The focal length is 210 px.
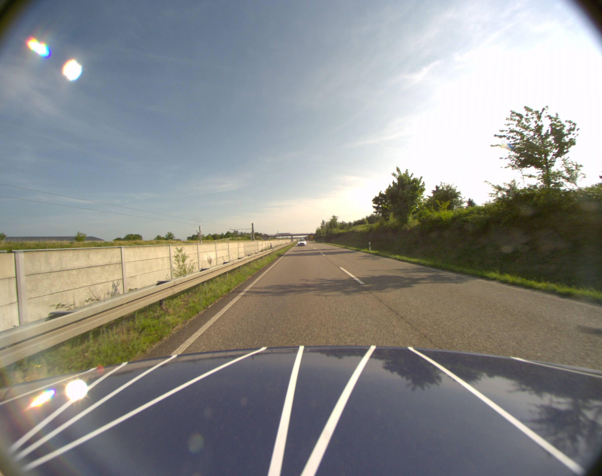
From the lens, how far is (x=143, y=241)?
155ft

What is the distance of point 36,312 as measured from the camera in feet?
30.3

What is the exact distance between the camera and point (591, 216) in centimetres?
831

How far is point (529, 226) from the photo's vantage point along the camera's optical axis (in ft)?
34.4

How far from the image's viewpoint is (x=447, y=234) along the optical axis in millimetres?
15983

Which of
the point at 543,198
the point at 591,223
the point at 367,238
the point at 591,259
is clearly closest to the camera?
the point at 591,259

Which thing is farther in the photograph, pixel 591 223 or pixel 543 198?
pixel 543 198

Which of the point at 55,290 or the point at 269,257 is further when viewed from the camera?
the point at 269,257

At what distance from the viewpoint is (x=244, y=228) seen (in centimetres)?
5061

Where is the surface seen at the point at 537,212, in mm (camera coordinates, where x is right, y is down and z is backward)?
(10806, -1265, -9698)

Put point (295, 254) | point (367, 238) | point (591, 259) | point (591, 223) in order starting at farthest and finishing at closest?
point (367, 238) → point (295, 254) → point (591, 223) → point (591, 259)

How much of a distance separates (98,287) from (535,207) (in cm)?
2340

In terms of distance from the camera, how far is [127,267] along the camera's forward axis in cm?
1412

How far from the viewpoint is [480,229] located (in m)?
12.8

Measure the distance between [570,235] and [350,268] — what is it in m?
8.71

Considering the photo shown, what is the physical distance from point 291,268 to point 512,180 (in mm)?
12607

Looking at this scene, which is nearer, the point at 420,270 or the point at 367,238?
the point at 420,270

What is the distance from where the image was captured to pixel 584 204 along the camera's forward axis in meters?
8.53

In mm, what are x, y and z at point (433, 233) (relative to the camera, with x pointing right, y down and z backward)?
(11164, -568, -17964)

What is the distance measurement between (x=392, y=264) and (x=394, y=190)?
1535 centimetres

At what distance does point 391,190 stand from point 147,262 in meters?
25.2

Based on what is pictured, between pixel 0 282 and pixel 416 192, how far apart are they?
100ft

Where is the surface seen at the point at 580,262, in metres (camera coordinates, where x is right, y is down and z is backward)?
(9.54, 0.74, -7.24)
